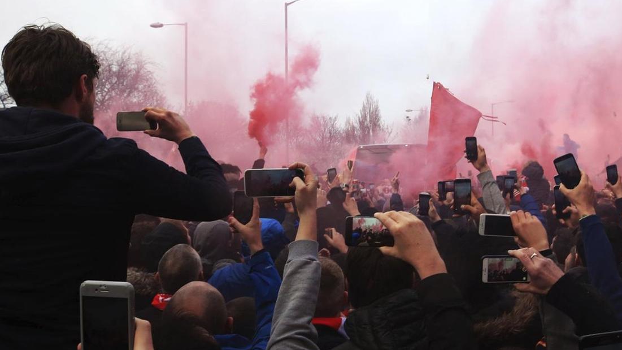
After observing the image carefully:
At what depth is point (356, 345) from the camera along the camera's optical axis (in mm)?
2258

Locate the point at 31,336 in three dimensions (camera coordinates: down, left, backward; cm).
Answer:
(43, 74, -182)

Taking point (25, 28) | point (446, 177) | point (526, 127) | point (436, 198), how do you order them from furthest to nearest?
point (526, 127), point (446, 177), point (436, 198), point (25, 28)

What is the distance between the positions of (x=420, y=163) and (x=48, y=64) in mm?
20368

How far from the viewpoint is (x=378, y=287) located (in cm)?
242

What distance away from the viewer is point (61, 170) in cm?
186

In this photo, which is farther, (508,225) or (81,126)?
(508,225)

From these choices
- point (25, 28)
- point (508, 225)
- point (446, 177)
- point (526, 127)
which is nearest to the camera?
point (25, 28)

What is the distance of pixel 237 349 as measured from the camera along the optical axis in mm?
2685

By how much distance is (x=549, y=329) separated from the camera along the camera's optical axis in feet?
7.23

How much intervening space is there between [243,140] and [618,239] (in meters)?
23.4

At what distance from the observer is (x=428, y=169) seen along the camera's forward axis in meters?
12.9

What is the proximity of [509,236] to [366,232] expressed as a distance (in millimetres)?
902

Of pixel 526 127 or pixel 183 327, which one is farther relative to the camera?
pixel 526 127

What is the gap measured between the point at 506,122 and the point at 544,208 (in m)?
14.7

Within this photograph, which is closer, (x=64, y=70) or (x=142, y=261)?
(x=64, y=70)

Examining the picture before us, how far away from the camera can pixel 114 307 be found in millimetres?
1411

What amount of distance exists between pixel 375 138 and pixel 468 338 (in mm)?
49455

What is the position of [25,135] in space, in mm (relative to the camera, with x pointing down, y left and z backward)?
(-110, 799, -1942)

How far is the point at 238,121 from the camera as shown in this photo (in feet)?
84.0

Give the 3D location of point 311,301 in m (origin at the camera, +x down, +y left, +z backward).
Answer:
(0.42, 0.00, -2.14)

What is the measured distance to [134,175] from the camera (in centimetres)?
193

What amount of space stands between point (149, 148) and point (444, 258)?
21.8 metres
